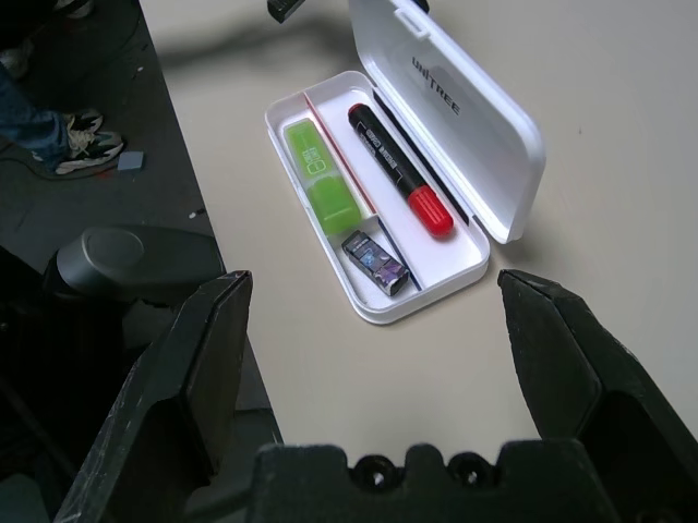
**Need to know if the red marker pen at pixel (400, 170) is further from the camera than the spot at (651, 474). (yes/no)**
yes

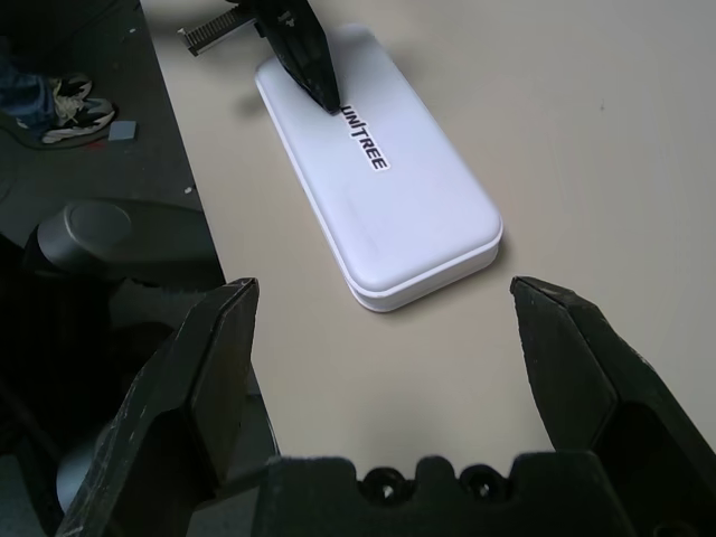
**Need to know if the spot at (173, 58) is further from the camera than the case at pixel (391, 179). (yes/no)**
yes

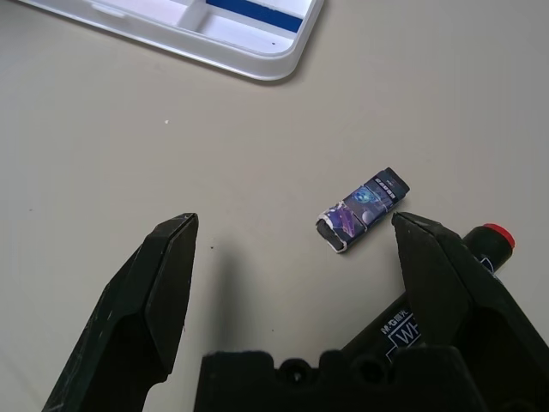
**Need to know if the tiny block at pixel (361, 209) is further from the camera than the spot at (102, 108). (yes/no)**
no

